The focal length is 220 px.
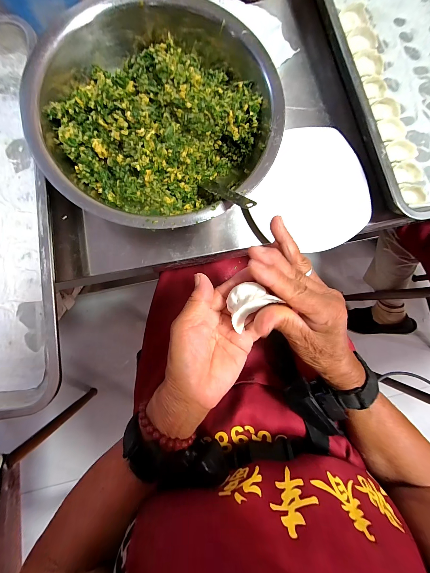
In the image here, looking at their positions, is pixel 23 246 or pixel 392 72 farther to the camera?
pixel 392 72

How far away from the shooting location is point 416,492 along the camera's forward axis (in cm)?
24.2

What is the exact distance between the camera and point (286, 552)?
0.524 ft

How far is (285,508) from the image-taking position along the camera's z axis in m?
0.181

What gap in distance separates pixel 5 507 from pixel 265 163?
75.9 centimetres

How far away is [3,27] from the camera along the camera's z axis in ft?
0.908

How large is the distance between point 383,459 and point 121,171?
1.434 feet

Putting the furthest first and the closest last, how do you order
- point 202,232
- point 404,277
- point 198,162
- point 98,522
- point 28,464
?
point 28,464, point 404,277, point 202,232, point 198,162, point 98,522

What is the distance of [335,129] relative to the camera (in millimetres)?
331

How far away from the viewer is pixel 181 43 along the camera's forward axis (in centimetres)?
30.2

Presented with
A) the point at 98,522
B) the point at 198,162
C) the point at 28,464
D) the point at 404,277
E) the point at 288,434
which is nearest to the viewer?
the point at 98,522

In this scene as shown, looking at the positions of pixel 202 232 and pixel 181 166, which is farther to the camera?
pixel 202 232

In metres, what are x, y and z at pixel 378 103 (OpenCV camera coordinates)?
(0.246, -0.278, 0.324)

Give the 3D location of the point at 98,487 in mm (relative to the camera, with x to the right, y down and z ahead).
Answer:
(-111, 189, 221)

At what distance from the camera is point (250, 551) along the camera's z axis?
0.160 metres

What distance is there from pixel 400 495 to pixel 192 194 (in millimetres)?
420

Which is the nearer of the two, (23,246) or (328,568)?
(328,568)

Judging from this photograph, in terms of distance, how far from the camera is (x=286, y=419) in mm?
264

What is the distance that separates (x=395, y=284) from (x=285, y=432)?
66.3cm

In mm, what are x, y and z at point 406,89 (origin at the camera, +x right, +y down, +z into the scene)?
(320, -332, 358)

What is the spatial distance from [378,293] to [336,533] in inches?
30.86

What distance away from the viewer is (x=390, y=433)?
0.247m

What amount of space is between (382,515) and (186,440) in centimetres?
16.8
